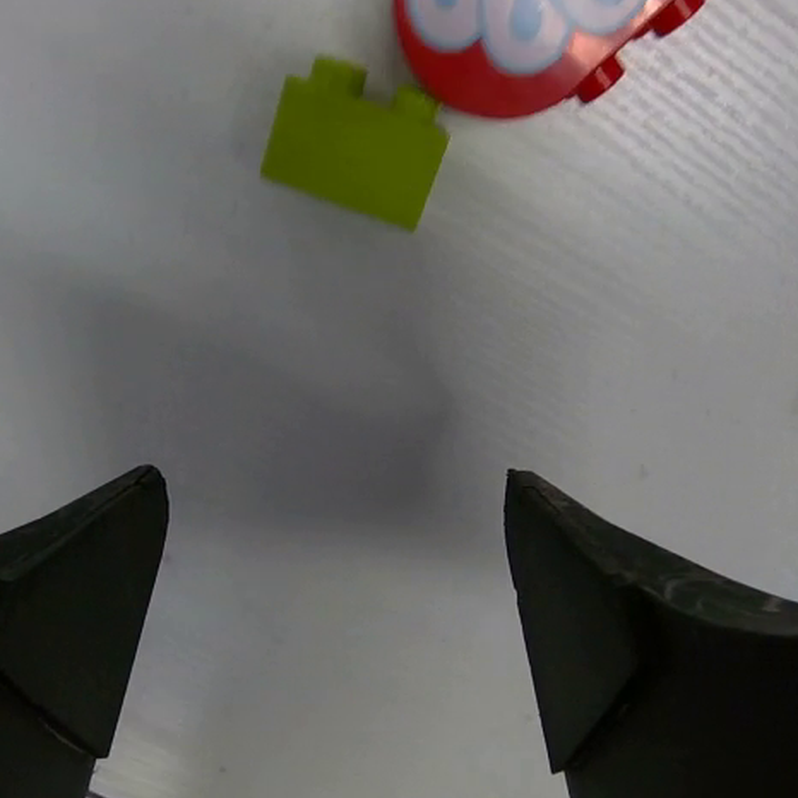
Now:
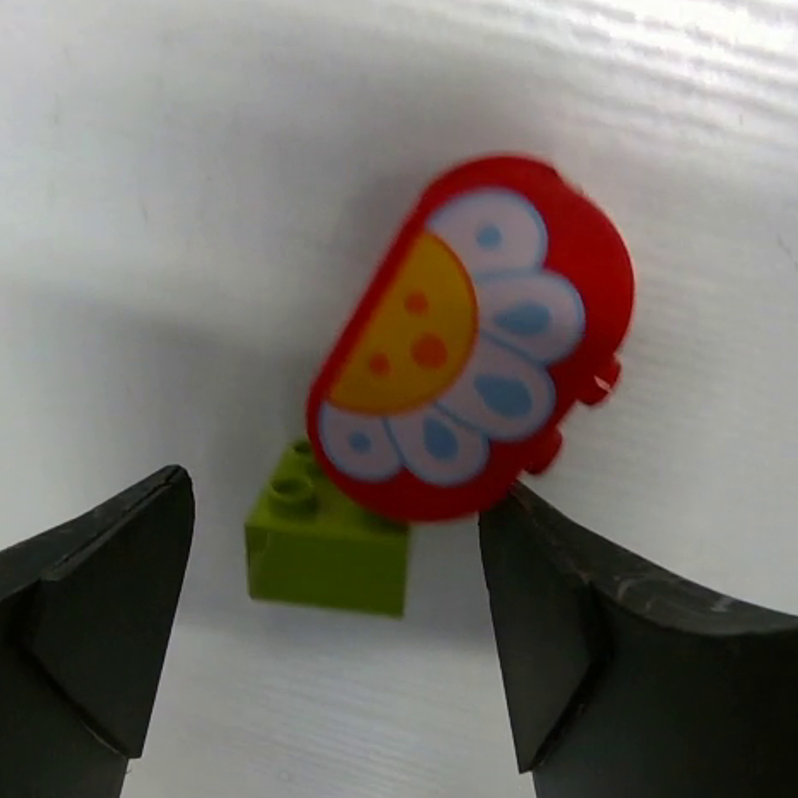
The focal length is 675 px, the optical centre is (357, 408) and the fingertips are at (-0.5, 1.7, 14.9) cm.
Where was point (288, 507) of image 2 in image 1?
[334, 78]
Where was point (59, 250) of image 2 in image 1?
out of view
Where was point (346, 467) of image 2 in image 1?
[421, 25]
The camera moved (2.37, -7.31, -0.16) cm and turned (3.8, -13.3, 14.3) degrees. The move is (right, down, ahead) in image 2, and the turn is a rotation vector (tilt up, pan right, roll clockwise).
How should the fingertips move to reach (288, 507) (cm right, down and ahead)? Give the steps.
Match in image 1: (334, 78)
Lens distortion: small
With the camera's turn undone = (334, 78) rotated by (-3.8, 13.3, -14.3) degrees = (415, 126)
Parallax in y = 126 − 507 = -381 px
Pixels from centre = 126 − 408 = -282 px
Depth = (focal length × move down − pixels from centre × move ahead) ÷ parallax = (675 × (-7.31) − (-282) × (-0.16)) ÷ (-381) = (-4934.25 − 45.12) ÷ (-381) = -4979.37 ÷ (-381) = 13.1 cm
Right of the camera = (x − centre x) × depth ÷ focal length = (288 − 357) × 13.1 ÷ 675 = -1.3 cm
Down from the camera = (y − centre y) × depth ÷ focal length = (507 − 408) × 13.1 ÷ 675 = 1.9 cm
Offset = (right, down, depth) − fingertips = (-1.3, 1.9, 13.1) − (-0.5, 1.7, 14.9) = (-0.8, 0.2, -1.8) cm
Between the fingers? maybe
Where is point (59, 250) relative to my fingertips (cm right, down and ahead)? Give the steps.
Match in image 1: out of view, so can't triangulate
Depth ≈ 14.6 cm
Right of the camera = (x − centre x) × depth ÷ focal length = (59 − 357) × 14.6 ÷ 675 = -6.4 cm
Down from the camera = (y − centre y) × depth ÷ focal length = (250 − 408) × 14.6 ÷ 675 = -3.4 cm
Offset = (right, down, depth) − fingertips = (-6.4, -3.4, 14.6) − (-0.5, 1.7, 14.9) = (-5.9, -5.1, -0.3) cm
Between the fingers? no
